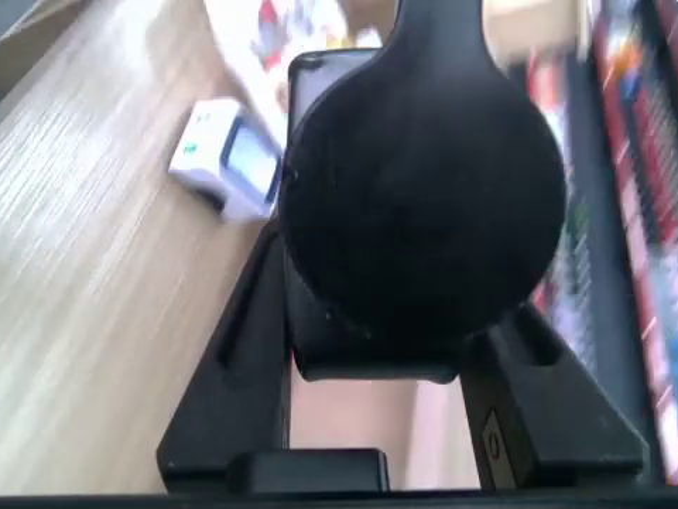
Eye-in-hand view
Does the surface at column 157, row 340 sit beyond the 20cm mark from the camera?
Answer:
yes
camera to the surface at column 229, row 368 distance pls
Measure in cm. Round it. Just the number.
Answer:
8
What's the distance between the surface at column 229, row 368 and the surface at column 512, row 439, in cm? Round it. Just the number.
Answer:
5
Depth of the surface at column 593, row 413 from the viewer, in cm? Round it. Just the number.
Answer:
7
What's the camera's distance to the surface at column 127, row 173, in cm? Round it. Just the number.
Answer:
44
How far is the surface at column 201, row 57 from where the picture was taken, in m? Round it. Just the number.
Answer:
0.55
